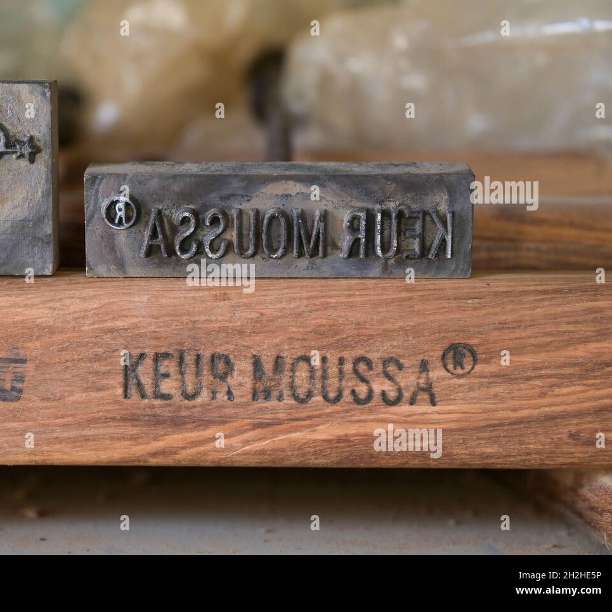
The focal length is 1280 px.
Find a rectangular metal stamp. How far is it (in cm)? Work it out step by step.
Location: (279, 217)
Opposite edges: (88, 217), (470, 221)
Size in the image = √((470 - 88)² + (221 - 217)²) = 382 px
Physical size ≈ 6.5 cm
Distance from the camera = focal length × physical size / size in the image = 1280 × 6.5 / 382 = 21.8 cm
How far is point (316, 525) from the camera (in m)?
0.233
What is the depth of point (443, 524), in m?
0.235
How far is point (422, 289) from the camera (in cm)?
21.6
